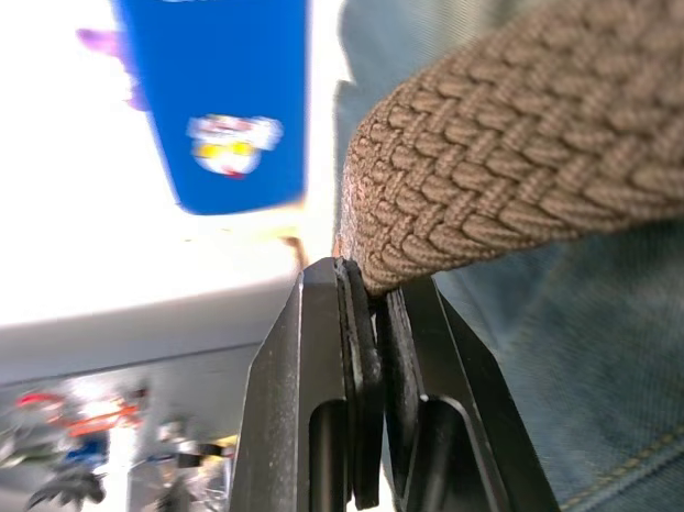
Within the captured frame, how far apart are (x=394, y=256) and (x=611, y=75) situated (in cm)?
4.2

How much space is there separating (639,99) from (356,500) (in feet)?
0.24

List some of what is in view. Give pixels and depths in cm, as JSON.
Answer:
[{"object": "braided belt", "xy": [515, 166], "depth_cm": 5.9}]

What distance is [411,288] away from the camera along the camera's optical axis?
69 mm

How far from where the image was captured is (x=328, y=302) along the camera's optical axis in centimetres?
6.7

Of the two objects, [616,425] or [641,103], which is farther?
[616,425]

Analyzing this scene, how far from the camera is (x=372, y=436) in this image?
0.207 feet

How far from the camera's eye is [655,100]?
0.196 feet

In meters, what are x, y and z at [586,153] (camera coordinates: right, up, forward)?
(0.036, 0.015, 0.063)

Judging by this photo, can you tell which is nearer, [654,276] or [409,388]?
[409,388]

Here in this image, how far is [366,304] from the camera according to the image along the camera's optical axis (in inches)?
2.67

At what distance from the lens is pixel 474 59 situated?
0.199ft

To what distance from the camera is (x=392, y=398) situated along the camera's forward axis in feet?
0.21

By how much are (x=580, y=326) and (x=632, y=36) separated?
0.07 meters

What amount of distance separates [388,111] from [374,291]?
0.03 m

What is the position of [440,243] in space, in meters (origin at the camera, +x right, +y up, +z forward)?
(0.014, 0.002, 0.062)

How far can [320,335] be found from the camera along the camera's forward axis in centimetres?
6.3

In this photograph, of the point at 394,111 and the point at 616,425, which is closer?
the point at 394,111
